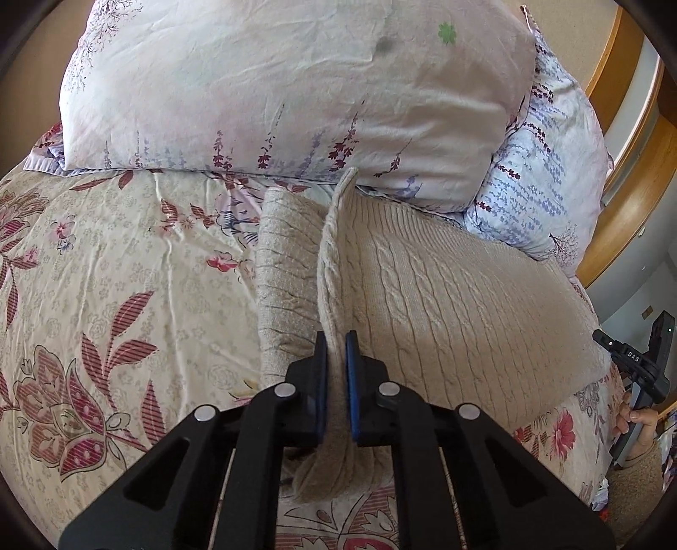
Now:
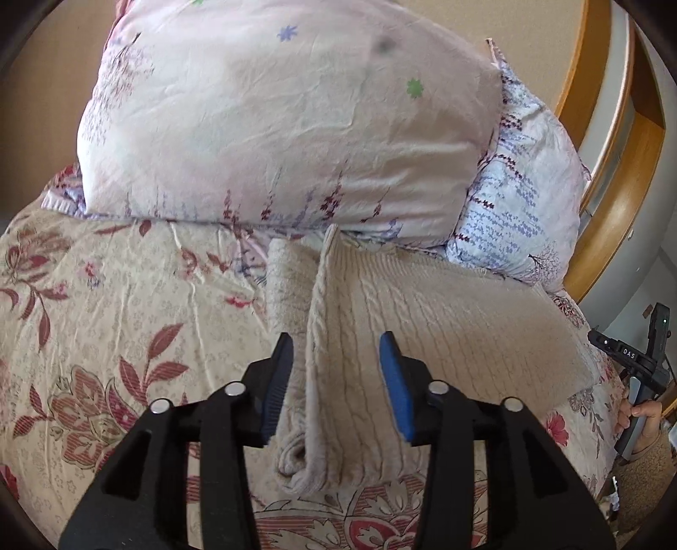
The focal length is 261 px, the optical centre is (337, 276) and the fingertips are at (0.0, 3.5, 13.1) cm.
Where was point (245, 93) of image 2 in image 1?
[245, 20]
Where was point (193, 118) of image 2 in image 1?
[181, 50]
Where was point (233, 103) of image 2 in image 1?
[230, 31]
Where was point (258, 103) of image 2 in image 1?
[261, 30]
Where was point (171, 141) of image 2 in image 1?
[153, 77]
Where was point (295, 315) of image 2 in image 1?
[291, 284]
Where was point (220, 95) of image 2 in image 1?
[214, 23]
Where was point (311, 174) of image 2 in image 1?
[321, 113]
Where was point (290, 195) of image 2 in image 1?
[294, 137]
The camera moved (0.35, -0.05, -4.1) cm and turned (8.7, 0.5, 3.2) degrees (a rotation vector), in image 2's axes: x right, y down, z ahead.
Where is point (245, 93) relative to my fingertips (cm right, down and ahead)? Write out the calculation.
Match in image 1: (245, 20)
Lens distortion: too large to triangulate
Estimated depth ~ 16.7 cm
Right of the camera ~ -7.6 cm
Down from the camera ~ -15.1 cm
Offset = (right, down, depth) - fingertips = (-7.6, -15.1, 16.7) - (0.0, 3.5, 13.1) = (-7.6, -18.6, 3.6) cm
If I closed now, would that point be between the fingertips? no
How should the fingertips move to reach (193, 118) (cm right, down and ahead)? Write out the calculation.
Match in image 1: (181, 50)
Lens distortion: too large to triangulate
Estimated depth ~ 16.6 cm
Right of the camera ~ -12.2 cm
Down from the camera ~ -13.4 cm
Offset = (right, down, depth) - fingertips = (-12.2, -13.4, 16.6) - (0.0, 3.5, 13.1) = (-12.2, -16.9, 3.5) cm
If I closed now, would that point be between the fingertips? no
